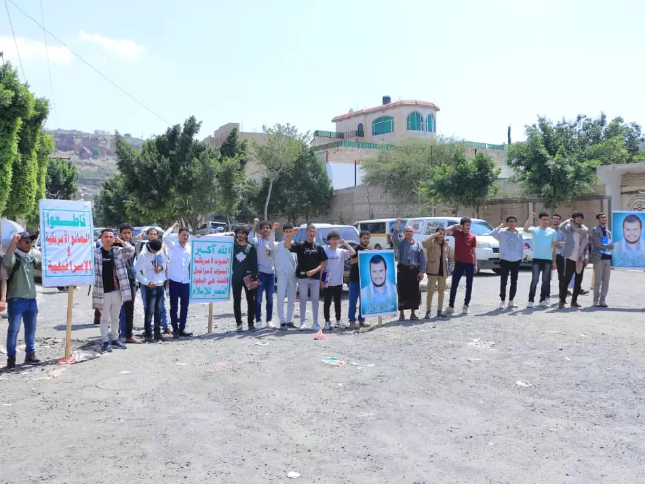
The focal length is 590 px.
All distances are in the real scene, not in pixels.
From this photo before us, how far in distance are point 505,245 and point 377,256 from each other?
9.04 ft

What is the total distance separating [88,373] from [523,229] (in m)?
8.38

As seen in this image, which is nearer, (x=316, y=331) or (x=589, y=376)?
(x=589, y=376)

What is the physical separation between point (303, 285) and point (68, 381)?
4.16 m

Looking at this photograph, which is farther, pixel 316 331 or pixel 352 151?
pixel 352 151

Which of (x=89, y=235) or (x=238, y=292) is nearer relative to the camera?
(x=89, y=235)

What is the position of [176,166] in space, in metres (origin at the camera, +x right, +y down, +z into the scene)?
(-8.00, -4.12, 32.59)

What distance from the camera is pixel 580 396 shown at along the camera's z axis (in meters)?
6.10

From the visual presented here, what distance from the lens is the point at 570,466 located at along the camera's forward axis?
442 cm

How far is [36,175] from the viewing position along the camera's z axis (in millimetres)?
17376

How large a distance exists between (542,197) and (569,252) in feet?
57.1

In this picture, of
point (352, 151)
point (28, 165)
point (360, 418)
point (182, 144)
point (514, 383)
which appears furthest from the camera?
point (352, 151)

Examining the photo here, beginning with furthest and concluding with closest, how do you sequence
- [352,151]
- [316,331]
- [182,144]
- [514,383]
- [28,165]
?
[352,151], [182,144], [28,165], [316,331], [514,383]

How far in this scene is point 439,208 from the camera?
1421 inches

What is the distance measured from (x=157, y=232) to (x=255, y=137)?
48.9 m

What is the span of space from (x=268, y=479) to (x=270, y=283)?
6.06 metres

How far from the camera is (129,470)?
4.41 metres

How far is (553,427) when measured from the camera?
523cm

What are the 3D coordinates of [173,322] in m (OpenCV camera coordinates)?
(-2.43, 1.32, 9.76)

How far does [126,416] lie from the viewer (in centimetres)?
568

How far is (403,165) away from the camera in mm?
38670

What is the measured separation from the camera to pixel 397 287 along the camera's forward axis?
424 inches

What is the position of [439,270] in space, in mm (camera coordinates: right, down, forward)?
(2177, 528, 10954)
